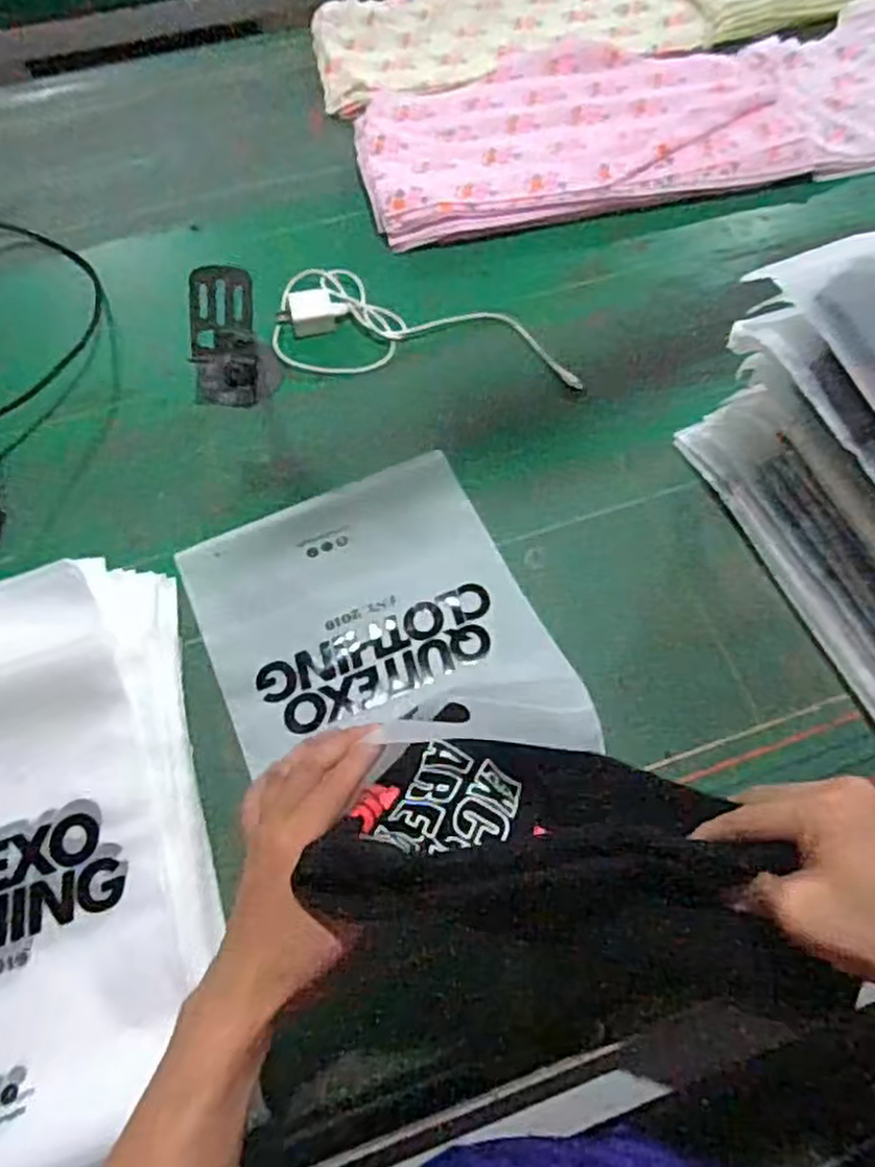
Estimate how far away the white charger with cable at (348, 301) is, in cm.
76.9
